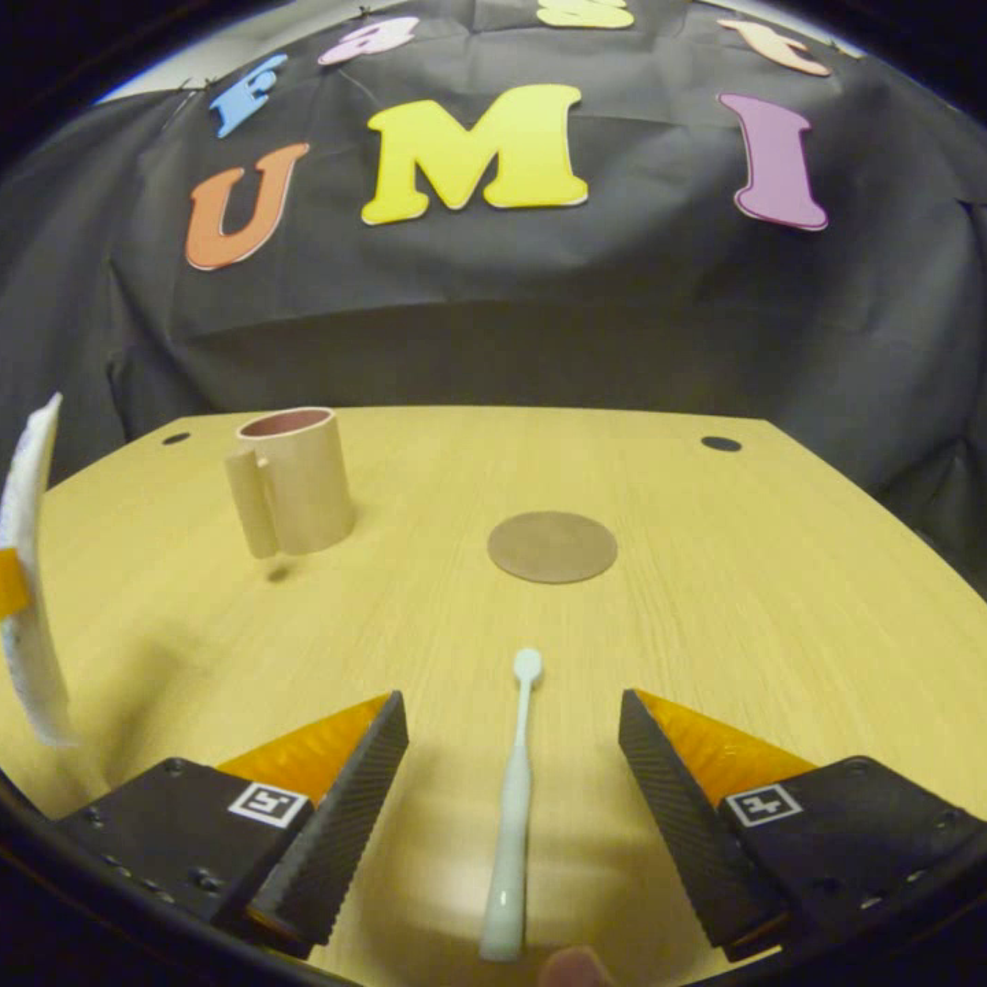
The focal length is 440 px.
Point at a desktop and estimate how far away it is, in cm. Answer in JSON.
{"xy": [805, 617], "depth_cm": 22.9}
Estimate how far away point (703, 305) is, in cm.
53.7
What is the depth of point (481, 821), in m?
0.128
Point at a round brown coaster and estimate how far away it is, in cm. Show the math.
Location: (551, 546)
Endpoints: (487, 547), (617, 547)
Span in the image = 617 - 487 = 130 px
True span ≈ 9.3 cm
Distance = focal length * true span / span in the image = 440 * 9.3 / 130 = 31.5 cm
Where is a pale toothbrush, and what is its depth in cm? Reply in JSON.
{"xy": [513, 808], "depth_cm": 12.9}
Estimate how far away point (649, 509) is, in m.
0.363
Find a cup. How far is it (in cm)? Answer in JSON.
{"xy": [291, 480], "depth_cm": 26.5}
